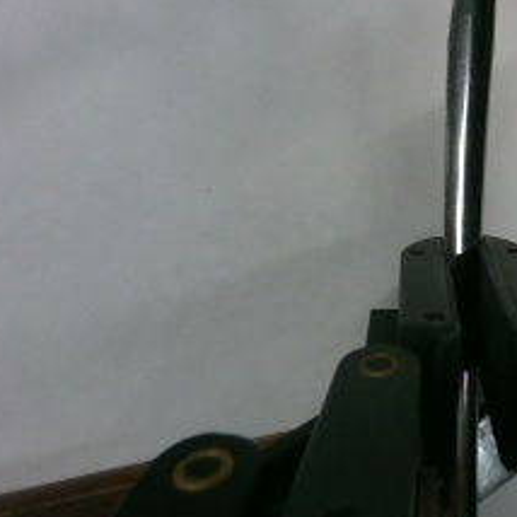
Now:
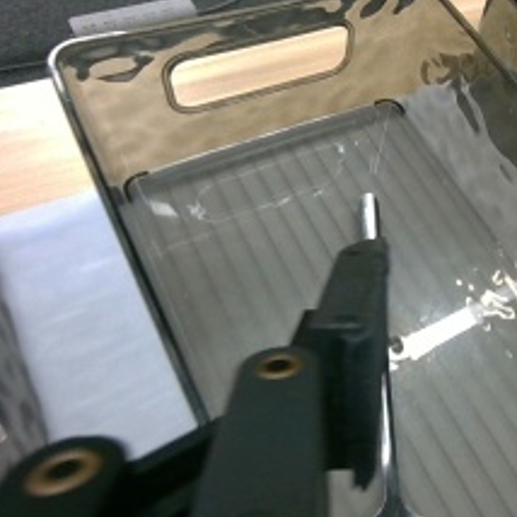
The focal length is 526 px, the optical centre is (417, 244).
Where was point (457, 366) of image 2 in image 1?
out of view
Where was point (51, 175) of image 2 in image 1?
out of view
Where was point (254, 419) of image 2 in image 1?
on the gripper
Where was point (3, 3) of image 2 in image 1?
out of view
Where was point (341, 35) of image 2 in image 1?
out of view
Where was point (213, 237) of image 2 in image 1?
out of view
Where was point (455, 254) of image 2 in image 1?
out of view
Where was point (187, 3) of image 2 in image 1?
out of view
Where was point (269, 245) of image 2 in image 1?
out of view
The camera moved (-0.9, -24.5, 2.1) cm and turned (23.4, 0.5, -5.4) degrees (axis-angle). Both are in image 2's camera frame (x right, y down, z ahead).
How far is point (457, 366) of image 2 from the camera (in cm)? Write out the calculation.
In image 1: out of view, so can't triangulate
Depth by eye ~ 22.5 cm
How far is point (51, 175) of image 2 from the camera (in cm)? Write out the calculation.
In image 1: out of view, so can't triangulate
Depth by eye ~ 25.6 cm
